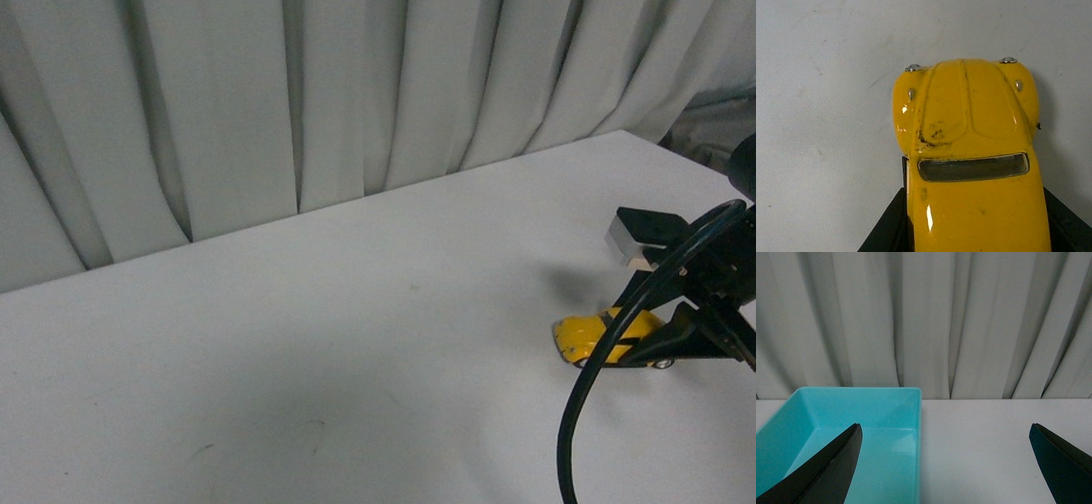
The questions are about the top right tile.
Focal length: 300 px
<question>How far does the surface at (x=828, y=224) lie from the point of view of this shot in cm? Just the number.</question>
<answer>11.2</answer>
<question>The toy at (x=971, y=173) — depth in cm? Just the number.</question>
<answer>7.8</answer>
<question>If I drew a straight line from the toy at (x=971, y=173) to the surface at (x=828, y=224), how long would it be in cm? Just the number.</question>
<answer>6.5</answer>
